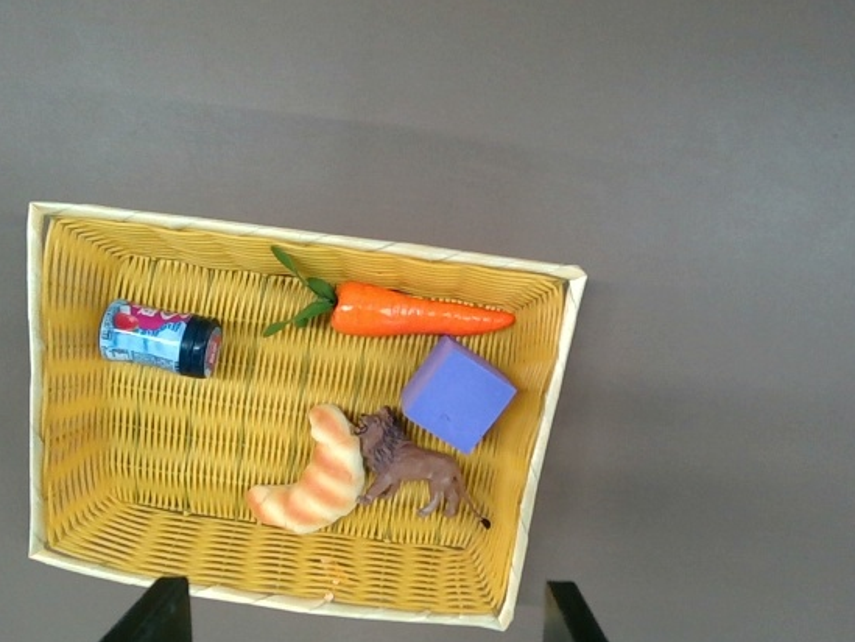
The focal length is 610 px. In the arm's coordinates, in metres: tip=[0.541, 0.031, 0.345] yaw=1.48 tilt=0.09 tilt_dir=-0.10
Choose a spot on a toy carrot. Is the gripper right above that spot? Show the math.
Toy carrot: at (363, 309)
Where the gripper would land: (396, 364)
Error right in the picture ≈ -0.024 m
Error up in the picture ≈ 0.049 m
Picture right, in the arm's axes = (cos(yaw), sin(yaw)) = (cos(1.48), sin(1.48)) = (0.091, 0.996)
Picture up, in the arm's axes = (-sin(yaw), cos(yaw)) = (-0.996, 0.091)
Move = error right × picture right + error up × picture up = -0.024 × (0.091, 0.996) + 0.049 × (-0.996, 0.091) = (-0.051, -0.019) m
Target = tip + move = (0.541, 0.031) + (-0.051, -0.019) = (0.490, 0.012) m
Length of the move = √((-0.051)² + (-0.019)²) = 0.054 m
Lined up (within 0.02 m)? 0.054 ≥ 0.02, so no
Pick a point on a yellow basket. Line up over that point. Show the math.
Yellow basket: at (148, 454)
Where the gripper would land: (396, 364)
Error right in the picture ≈ -0.214 m
Error up in the picture ≈ -0.076 m
Picture right, in the arm's axes = (cos(yaw), sin(yaw)) = (cos(1.48), sin(1.48)) = (0.091, 0.996)
Picture up, in the arm's axes = (-sin(yaw), cos(yaw)) = (-0.996, 0.091)
Move = error right × picture right + error up × picture up = -0.214 × (0.091, 0.996) + (-0.076) × (-0.996, 0.091) = (0.056, -0.220) m
Target = tip + move = (0.541, 0.031) + (0.056, -0.220) = (0.597, -0.189) m
Length of the move = √(0.056² + (-0.220)²) = 0.227 m
Lined up already (within 0.02 m)? 0.227 ≥ 0.02, so no
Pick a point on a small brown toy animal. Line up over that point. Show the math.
Small brown toy animal: at (397, 462)
Where the gripper would land: (396, 364)
Error right in the picture ≈ 0.000 m
Error up in the picture ≈ -0.073 m
Picture right, in the arm's axes = (cos(yaw), sin(yaw)) = (cos(1.48), sin(1.48)) = (0.091, 0.996)
Picture up, in the arm's axes = (-sin(yaw), cos(yaw)) = (-0.996, 0.091)
Move = error right × picture right + error up × picture up = 0.000 × (0.091, 0.996) + (-0.073) × (-0.996, 0.091) = (0.073, -0.007) m
Target = tip + move = (0.541, 0.031) + (0.073, -0.007) = (0.614, 0.024) m
Length of the move = √(0.073² + (-0.007)²) = 0.073 m
Lined up already (within 0.02 m)? 0.073 ≥ 0.02, so no
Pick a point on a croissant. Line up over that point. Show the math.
Croissant: at (304, 505)
Where the gripper would land: (396, 364)
Error right in the picture ≈ -0.076 m
Error up in the picture ≈ -0.108 m
Picture right, in the arm's axes = (cos(yaw), sin(yaw)) = (cos(1.48), sin(1.48)) = (0.091, 0.996)
Picture up, in the arm's axes = (-sin(yaw), cos(yaw)) = (-0.996, 0.091)
Move = error right × picture right + error up × picture up = -0.076 × (0.091, 0.996) + (-0.108) × (-0.996, 0.091) = (0.101, -0.086) m
Target = tip + move = (0.541, 0.031) + (0.101, -0.086) = (0.642, -0.055) m
Length of the move = √(0.101² + (-0.086)²) = 0.133 m
Lined up already (within 0.02 m)? 0.133 ≥ 0.02, so no
